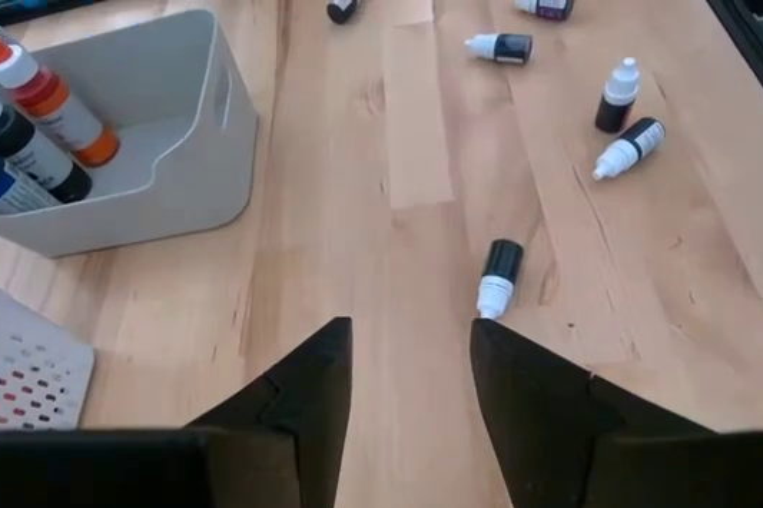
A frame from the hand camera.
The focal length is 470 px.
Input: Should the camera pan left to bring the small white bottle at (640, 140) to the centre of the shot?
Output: no
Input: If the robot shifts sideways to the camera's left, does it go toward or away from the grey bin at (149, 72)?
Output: toward
